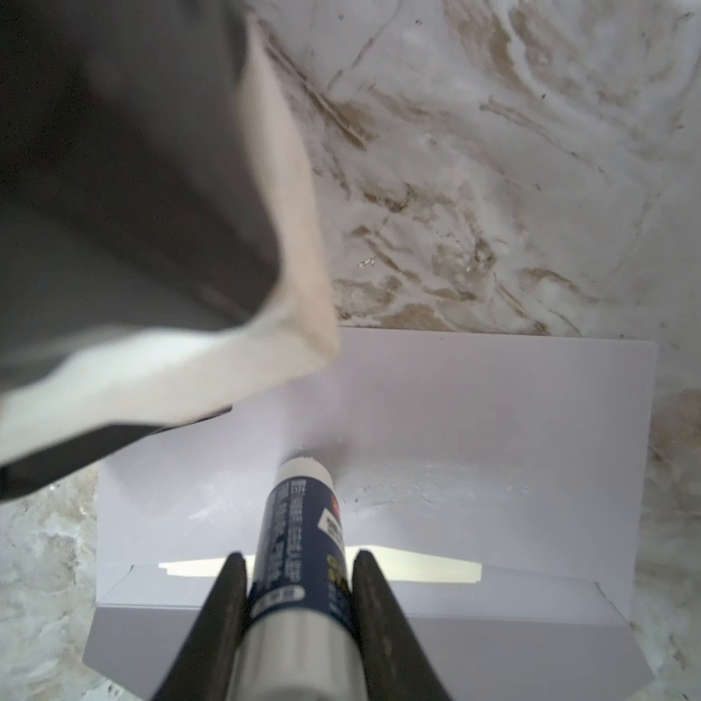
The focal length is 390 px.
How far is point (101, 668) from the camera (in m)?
0.163
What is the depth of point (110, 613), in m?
0.162
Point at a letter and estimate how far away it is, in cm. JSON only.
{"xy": [429, 569], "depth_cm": 16.2}
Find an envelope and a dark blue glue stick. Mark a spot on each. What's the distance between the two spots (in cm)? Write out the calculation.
Envelope: at (506, 412), depth: about 15.8 cm
Dark blue glue stick: at (295, 523), depth: about 10.4 cm
Gap in the image plane: about 8.6 cm
Depth gap = 15.8 - 10.4 = 5.4 cm
Distance = sqrt(gap in the image plane^2 + depth gap^2) = sqrt(8.6^2 + 5.4^2) = 10.2 cm
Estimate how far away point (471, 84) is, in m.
0.150
